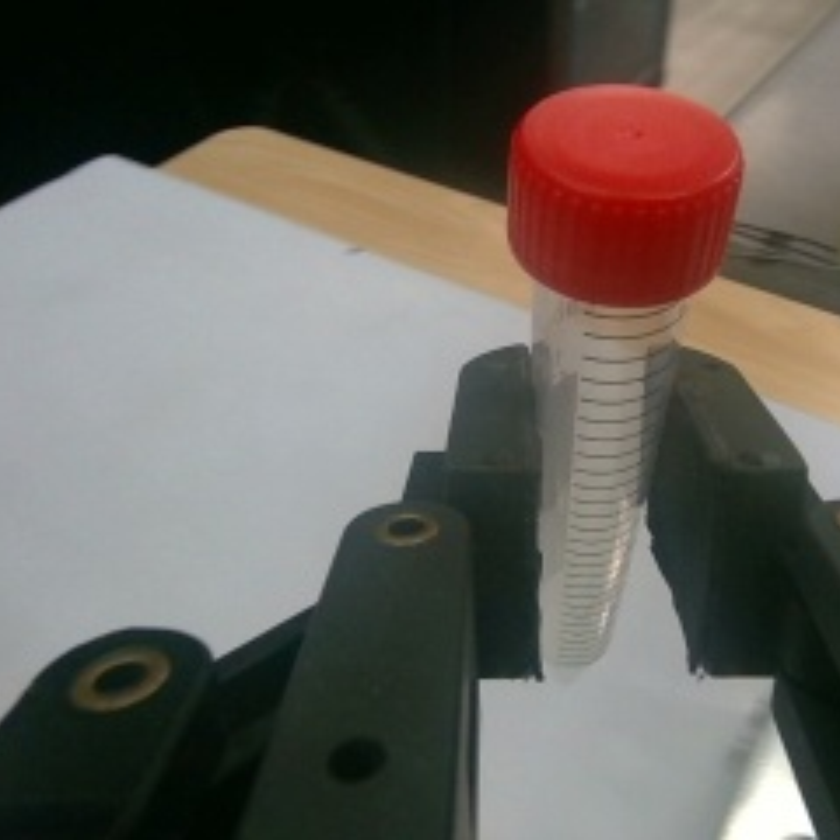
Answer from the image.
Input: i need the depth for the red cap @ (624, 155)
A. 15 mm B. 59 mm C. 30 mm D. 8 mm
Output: B
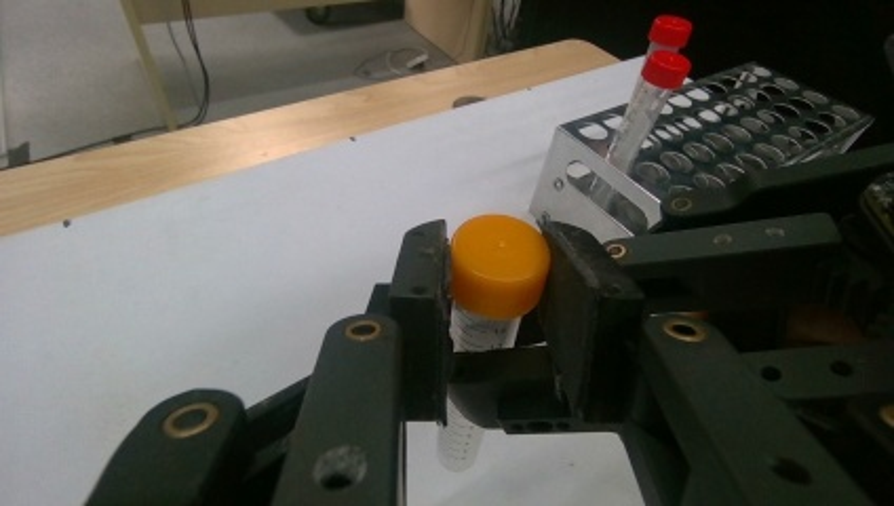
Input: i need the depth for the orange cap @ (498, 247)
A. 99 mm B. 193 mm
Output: A
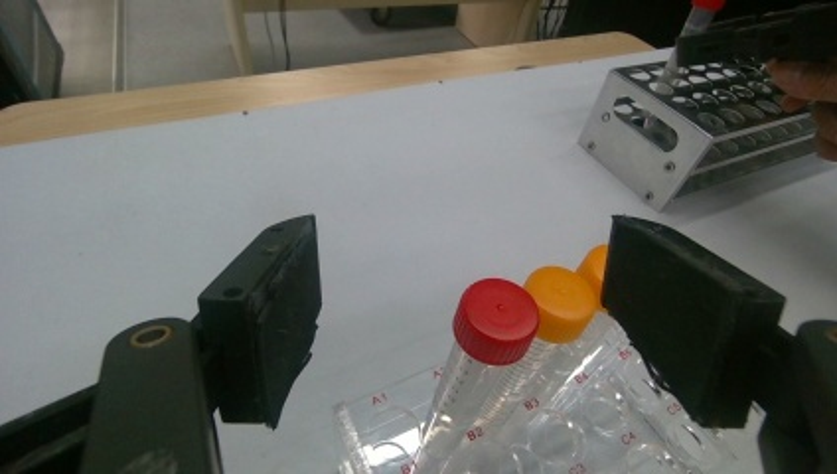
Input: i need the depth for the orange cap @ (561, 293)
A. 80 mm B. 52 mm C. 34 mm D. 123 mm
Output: D
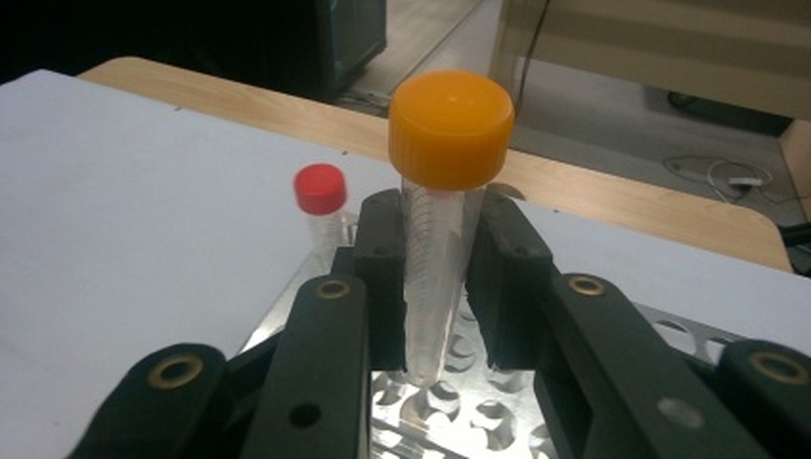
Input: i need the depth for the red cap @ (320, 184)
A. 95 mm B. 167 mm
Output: B
